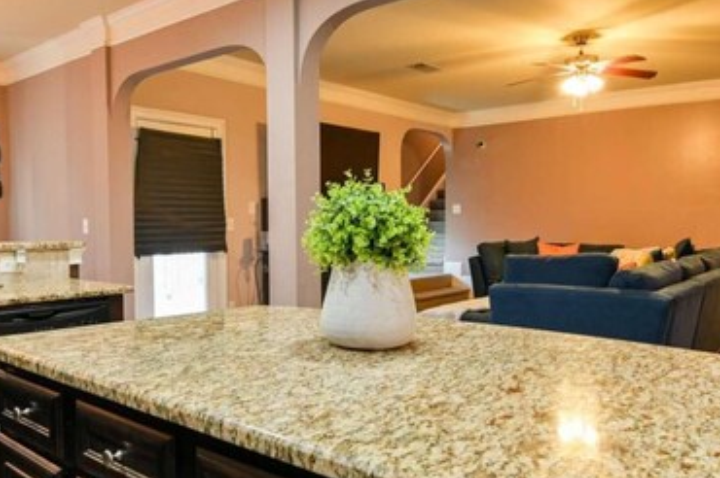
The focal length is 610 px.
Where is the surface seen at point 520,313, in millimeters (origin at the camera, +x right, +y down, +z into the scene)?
(1038, 489, 4006)

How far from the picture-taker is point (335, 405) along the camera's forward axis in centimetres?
102

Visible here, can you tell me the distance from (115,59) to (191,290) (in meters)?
2.10

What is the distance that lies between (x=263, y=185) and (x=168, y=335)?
14.9ft

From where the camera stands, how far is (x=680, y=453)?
805mm

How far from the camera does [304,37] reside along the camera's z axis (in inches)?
133

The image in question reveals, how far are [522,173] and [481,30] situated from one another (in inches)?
139

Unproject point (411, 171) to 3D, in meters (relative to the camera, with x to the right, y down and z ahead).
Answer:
(0.85, -1.13, 10.38)

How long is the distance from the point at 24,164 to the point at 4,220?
24.8 inches

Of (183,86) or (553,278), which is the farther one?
(183,86)

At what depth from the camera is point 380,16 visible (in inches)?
179

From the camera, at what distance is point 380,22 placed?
4.68 m

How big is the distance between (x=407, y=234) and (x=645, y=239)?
6722 mm

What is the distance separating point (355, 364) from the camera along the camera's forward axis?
1.31 metres

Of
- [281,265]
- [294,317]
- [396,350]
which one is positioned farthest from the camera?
[281,265]

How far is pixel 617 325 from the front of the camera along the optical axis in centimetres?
361

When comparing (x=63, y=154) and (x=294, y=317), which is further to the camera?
(x=63, y=154)

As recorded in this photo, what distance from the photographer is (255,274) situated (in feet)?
19.7

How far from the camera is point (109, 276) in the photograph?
186 inches

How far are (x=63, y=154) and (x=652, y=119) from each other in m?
6.29

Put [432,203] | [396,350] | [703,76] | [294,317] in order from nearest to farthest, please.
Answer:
[396,350], [294,317], [703,76], [432,203]

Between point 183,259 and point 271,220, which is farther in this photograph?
point 183,259

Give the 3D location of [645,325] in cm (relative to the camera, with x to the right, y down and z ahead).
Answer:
(161, 49, 350)
